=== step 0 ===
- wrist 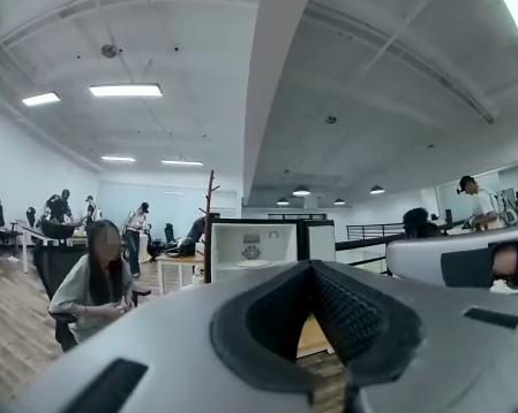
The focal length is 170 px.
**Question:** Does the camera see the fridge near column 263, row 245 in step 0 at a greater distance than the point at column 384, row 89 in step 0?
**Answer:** No

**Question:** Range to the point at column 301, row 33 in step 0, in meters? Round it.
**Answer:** 1.5 m

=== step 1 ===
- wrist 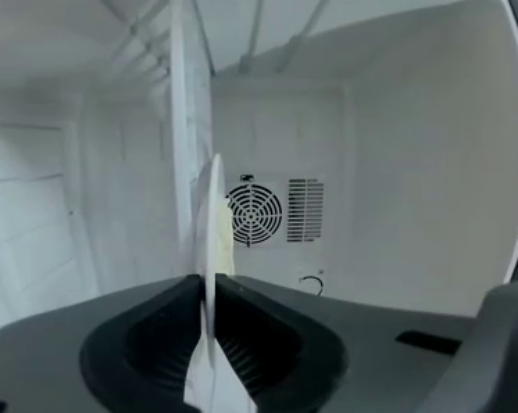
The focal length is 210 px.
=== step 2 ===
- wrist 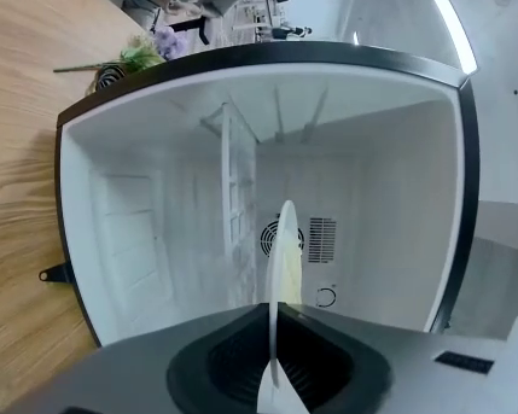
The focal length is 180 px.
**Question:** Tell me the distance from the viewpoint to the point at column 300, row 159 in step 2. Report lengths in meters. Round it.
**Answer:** 0.3 m

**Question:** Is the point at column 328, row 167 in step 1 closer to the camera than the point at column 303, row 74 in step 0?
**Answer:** Yes

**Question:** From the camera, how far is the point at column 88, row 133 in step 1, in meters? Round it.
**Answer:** 0.2 m

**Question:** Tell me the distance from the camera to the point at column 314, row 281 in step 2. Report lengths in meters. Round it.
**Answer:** 0.3 m

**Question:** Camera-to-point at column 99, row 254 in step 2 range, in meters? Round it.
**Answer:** 0.2 m

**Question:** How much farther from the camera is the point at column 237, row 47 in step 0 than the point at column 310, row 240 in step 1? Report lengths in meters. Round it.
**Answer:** 1.6 m

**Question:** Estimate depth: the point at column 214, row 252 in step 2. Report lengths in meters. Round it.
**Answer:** 0.3 m

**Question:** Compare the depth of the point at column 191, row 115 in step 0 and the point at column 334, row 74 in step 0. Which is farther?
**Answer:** The point at column 191, row 115 in step 0

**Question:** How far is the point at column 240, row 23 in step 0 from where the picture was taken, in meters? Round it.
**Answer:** 1.5 m

